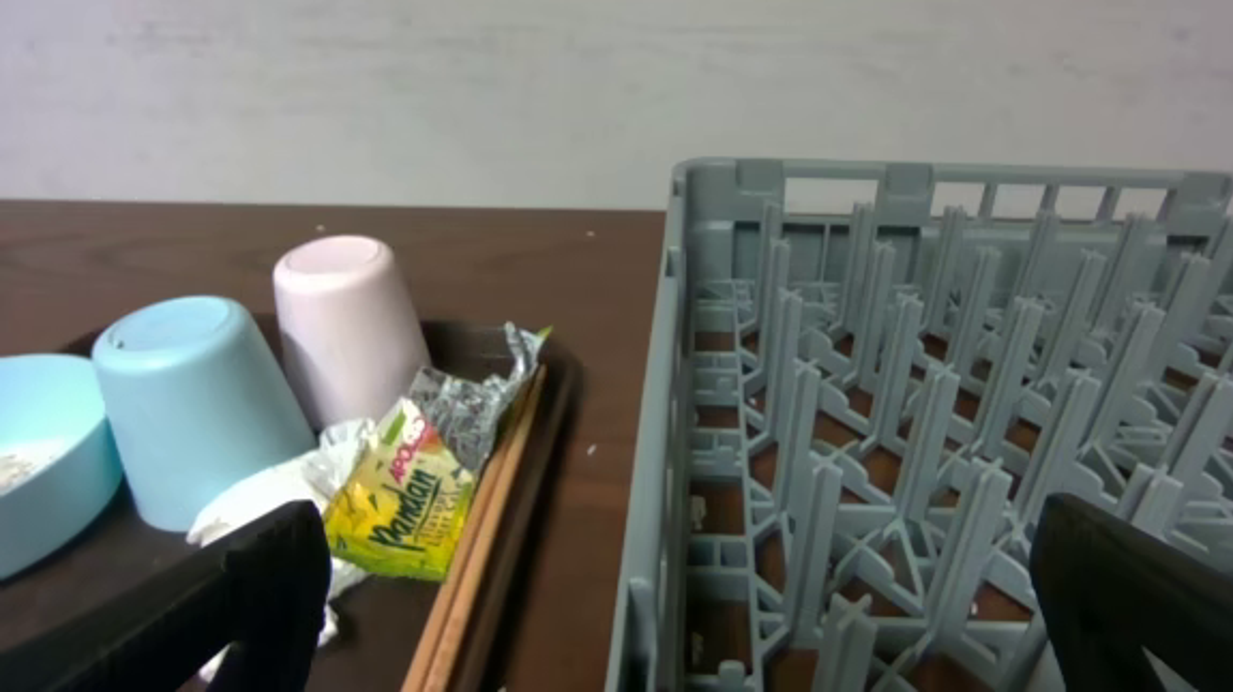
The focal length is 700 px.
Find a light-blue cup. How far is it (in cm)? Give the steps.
Position in the image: (206, 420)
Edges: (142, 310), (231, 483)
Span in pixels = √((231 − 142)² + (483 − 310)²) = 195 px
True span ≈ 8.3 cm
Distance = focal length × true span / span in pixels = 700 × 8.3 / 195 = 29.8 cm
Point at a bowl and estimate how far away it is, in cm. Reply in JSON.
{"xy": [58, 457], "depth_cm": 27.4}
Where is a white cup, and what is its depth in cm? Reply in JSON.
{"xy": [354, 352], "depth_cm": 33.6}
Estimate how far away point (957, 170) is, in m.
0.43
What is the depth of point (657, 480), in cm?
19.8
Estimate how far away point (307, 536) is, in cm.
9.1
